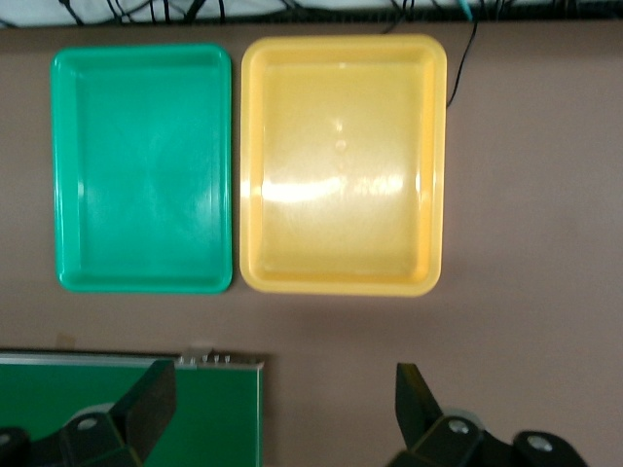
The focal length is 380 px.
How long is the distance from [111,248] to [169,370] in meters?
0.47

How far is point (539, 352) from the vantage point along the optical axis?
1.672 ft

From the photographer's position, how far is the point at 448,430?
103 mm

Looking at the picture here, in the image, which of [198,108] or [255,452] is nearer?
[255,452]

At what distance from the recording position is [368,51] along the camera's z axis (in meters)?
0.49

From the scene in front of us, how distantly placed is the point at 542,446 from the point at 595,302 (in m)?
0.52

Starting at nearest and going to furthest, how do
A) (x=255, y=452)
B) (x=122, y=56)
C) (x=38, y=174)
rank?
(x=255, y=452) < (x=122, y=56) < (x=38, y=174)

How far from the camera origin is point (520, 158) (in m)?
0.50

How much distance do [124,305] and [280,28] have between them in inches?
17.83

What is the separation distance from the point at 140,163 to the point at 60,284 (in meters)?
0.20

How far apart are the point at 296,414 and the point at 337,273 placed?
211 millimetres

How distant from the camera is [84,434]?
10.0 cm

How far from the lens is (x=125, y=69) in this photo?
53.0 cm

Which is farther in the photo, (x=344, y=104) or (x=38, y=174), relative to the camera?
(x=38, y=174)

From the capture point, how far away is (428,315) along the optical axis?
0.52 metres

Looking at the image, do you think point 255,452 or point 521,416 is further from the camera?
point 521,416

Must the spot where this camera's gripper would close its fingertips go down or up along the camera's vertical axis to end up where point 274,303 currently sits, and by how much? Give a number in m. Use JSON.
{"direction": "down", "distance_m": 0.036}

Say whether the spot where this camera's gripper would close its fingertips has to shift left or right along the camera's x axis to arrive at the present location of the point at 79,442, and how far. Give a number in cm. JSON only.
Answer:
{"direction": "left", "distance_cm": 5.1}

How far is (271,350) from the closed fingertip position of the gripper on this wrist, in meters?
0.39

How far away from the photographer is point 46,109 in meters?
0.54

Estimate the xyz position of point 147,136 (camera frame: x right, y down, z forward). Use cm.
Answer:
(-23.6, -14.0, 53.2)

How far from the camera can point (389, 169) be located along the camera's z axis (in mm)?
512

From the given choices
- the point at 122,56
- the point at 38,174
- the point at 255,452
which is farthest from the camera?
the point at 38,174

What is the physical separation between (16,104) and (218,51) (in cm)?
31.5

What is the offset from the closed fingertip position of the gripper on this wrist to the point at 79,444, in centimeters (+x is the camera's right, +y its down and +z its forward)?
(-5.0, -0.5, -6.6)

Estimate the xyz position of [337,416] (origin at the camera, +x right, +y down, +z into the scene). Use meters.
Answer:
(0.033, 0.258, 0.531)

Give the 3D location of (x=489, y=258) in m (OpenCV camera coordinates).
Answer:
(0.238, 0.032, 0.509)
